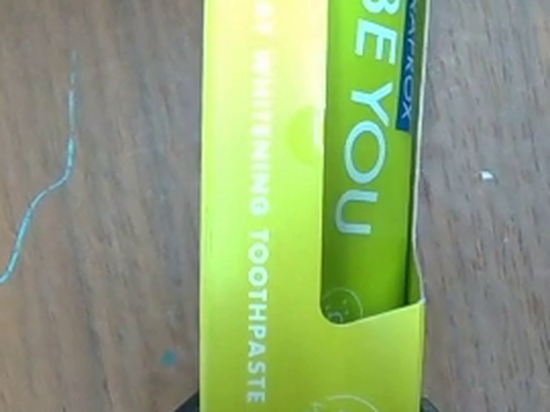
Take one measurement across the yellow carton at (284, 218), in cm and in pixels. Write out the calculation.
Physical span ≈ 3.4 cm
Edge pixels: (200, 217), (414, 222)
Apparent span = √((414 - 200)² + (222 - 217)²) = 214 px
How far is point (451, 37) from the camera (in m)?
0.151
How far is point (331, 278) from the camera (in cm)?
12.0
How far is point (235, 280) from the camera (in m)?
0.114
